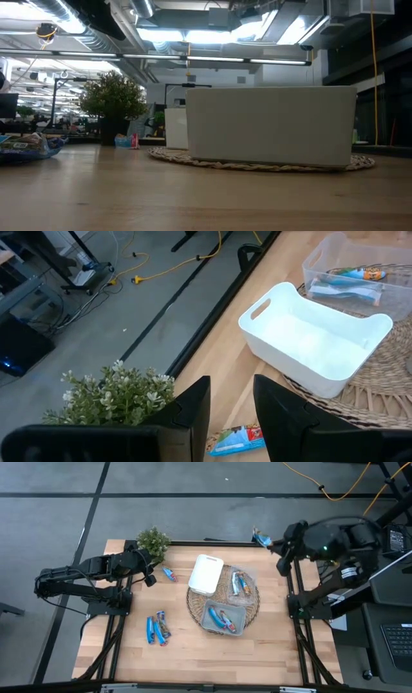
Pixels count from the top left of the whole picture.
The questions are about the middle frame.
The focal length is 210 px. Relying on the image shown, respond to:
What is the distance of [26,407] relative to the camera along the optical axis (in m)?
2.016

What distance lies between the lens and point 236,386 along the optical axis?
1.327 feet

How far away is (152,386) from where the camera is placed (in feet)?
0.778

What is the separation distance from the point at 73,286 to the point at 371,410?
11.301ft

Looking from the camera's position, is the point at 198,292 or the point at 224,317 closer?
the point at 224,317

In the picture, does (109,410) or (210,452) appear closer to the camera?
(109,410)

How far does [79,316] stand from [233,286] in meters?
2.836

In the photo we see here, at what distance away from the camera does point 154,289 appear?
8.502 feet

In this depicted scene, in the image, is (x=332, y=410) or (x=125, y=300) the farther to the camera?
(x=125, y=300)

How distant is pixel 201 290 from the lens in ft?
7.468

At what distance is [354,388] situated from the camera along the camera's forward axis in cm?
33.4

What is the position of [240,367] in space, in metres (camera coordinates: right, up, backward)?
(0.068, -0.038, -0.429)

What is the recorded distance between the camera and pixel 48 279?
10.609ft

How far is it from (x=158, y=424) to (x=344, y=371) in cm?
38.1

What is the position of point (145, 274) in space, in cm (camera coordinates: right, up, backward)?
(-87.4, 103.4, -289.3)

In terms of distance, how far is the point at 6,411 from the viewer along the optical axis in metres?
2.061

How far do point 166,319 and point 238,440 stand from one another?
1951 mm
